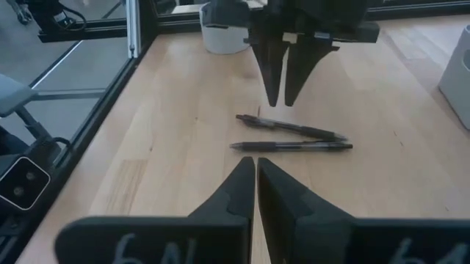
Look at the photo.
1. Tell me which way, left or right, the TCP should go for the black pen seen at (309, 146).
Looks like right.
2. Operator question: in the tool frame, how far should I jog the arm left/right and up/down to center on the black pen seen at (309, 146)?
Move the gripper 3.1 in to the right and 2.4 in down.
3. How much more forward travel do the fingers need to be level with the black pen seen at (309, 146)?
Approx. 6.4 in.
